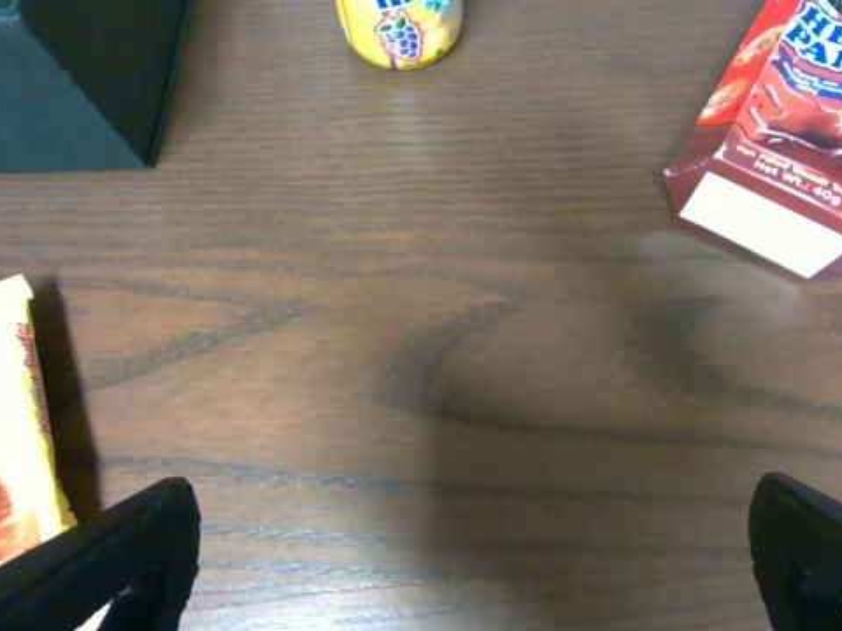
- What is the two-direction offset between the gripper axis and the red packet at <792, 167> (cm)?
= 11.1 to the right, 3.6 up
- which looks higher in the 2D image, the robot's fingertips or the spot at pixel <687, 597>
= the robot's fingertips
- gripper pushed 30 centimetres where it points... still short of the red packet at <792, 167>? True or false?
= false
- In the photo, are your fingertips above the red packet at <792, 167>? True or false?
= false
